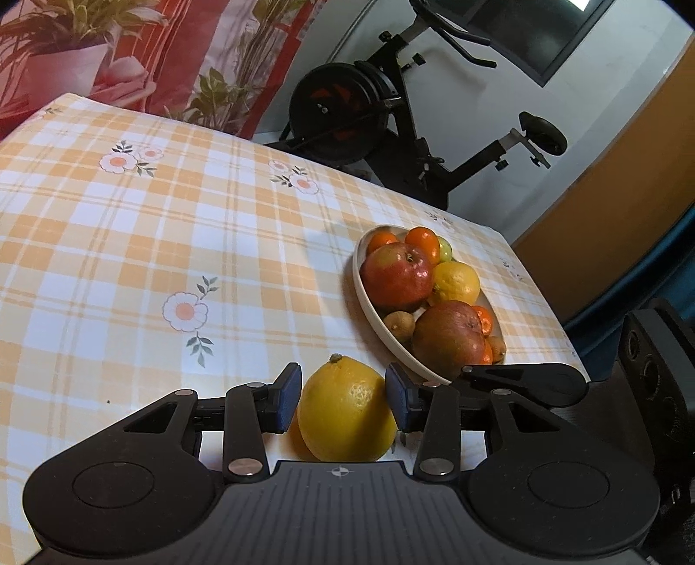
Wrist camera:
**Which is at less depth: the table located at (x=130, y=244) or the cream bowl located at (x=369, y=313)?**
the table

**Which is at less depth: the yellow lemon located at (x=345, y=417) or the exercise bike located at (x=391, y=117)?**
the yellow lemon

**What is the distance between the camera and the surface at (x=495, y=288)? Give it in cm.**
That's 46.6 cm.

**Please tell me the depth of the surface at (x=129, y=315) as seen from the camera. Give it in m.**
I'd estimate 0.168 m.

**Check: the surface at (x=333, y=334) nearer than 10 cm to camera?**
No

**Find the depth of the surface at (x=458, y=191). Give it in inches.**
56.2 in from the camera.

